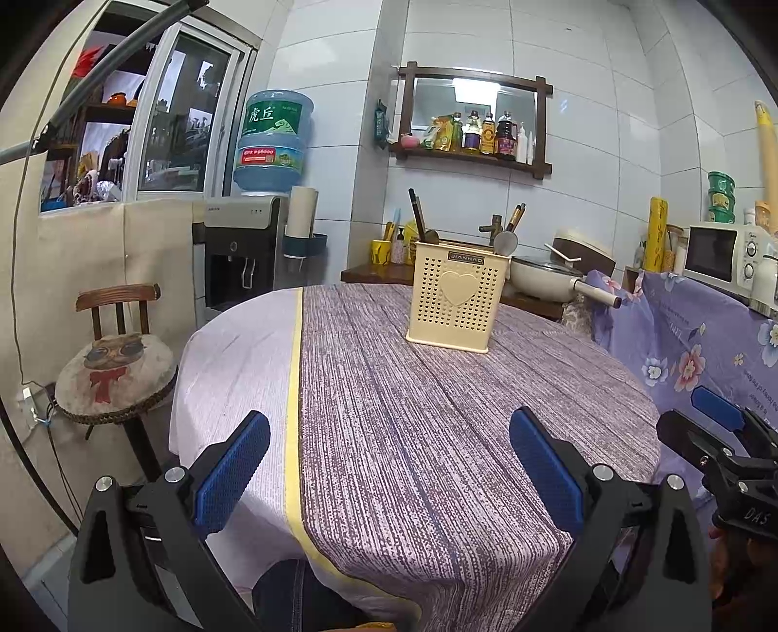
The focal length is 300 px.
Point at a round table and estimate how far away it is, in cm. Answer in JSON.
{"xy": [418, 438], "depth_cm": 25.2}
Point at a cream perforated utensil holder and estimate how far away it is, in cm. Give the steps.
Location: (455, 302)
Endpoints: (413, 290), (498, 301)
Apparent span = √((498 − 413)² + (301 − 290)²) = 86 px
Physical span ≈ 13.0 cm
Depth = focal length × physical span / apparent span = 300 × 13.0 / 86 = 45.3 cm
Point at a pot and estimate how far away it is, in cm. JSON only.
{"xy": [550, 282], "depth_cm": 87.1}
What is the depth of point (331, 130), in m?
0.954
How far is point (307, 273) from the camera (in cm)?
113.4
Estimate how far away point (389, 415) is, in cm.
28.0
